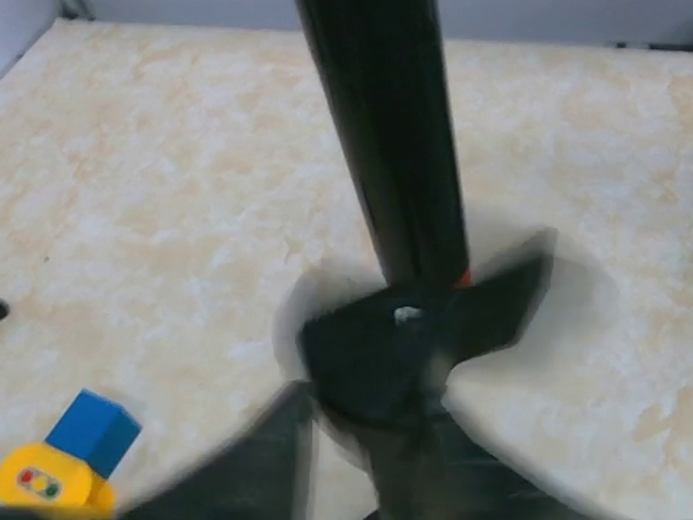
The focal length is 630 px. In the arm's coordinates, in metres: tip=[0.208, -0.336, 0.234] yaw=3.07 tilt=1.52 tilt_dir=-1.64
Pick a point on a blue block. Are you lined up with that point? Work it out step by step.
Blue block: at (93, 433)
Where the gripper would land if lowered vertically: (363, 402)
Offset right in the image ≈ -0.185 m
Offset up in the image ≈ 0.096 m (as if seen from straight overhead; perspective puts the point's pixel below the landing spot)
Image right, in the arm's axes = (cos(yaw), sin(yaw)) = (cos(3.07), sin(3.07)) = (-0.997, 0.072)
Image up, in the arm's axes = (-sin(yaw), cos(yaw)) = (-0.072, -0.997)
Move = offset right × image right + offset up × image up = -0.185 × (-0.997, 0.072) + 0.096 × (-0.072, -0.997) = (0.178, -0.109) m
Target = tip + move = (0.208, -0.336) + (0.178, -0.109) = (0.386, -0.445) m
Distance to move = √(0.178² + (-0.109)²) = 0.209 m
Lined up (within 0.02 m)? 0.209 ≥ 0.02, so no
